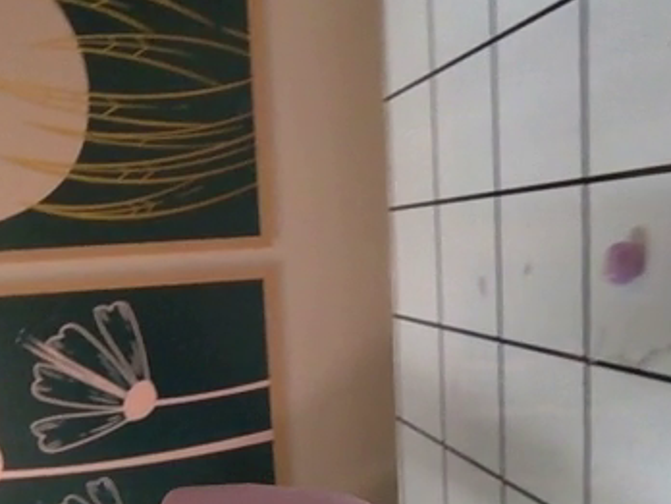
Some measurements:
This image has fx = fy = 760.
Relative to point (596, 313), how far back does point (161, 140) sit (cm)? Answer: 32.6
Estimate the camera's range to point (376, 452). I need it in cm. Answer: 80.2
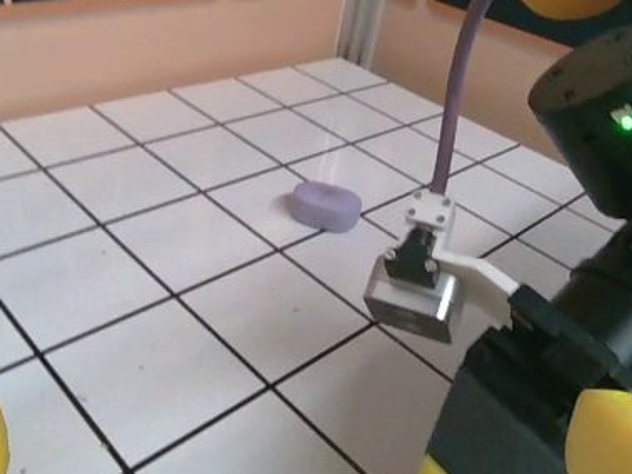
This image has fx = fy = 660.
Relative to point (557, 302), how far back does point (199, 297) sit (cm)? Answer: 17.3
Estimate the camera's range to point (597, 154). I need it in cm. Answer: 26.0
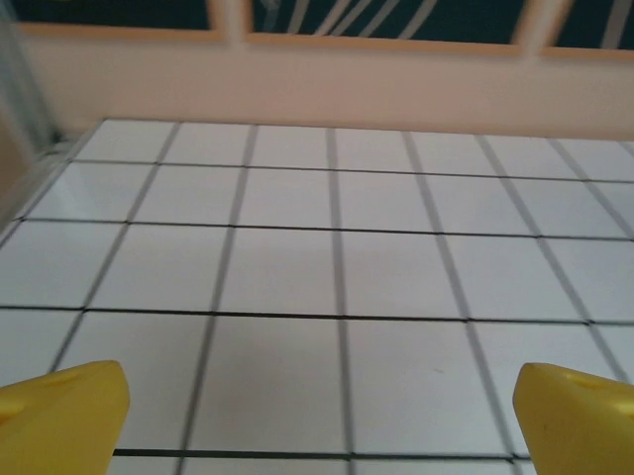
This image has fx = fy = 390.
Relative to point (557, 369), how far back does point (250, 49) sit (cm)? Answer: 37.4
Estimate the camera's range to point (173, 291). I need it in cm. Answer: 31.6
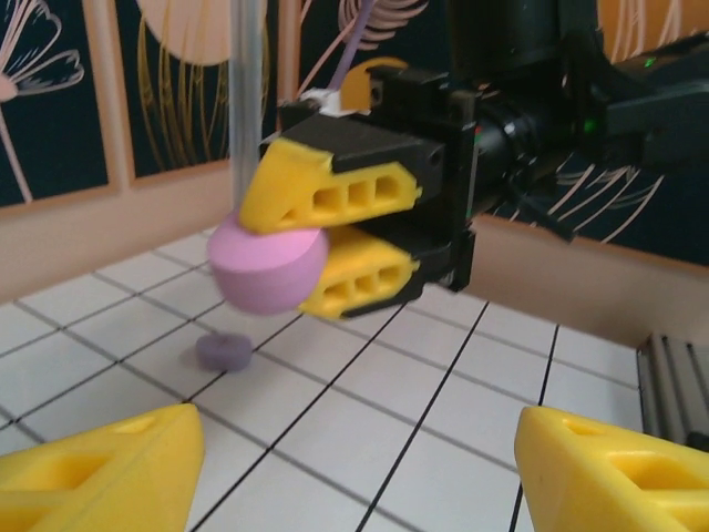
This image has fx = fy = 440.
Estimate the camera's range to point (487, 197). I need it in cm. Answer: 21.6
